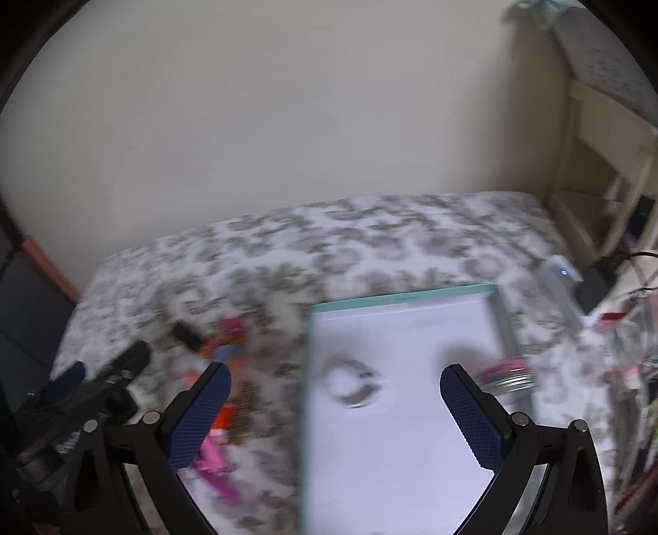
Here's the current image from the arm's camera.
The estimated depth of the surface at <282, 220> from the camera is 44.7 centimeters.
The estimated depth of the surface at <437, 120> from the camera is 33.1 centimeters.
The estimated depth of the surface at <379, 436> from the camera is 21.7 centimeters.
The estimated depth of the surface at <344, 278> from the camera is 34.3 centimeters.
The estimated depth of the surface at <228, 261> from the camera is 41.7 centimeters.
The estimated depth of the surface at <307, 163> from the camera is 41.7 centimeters.
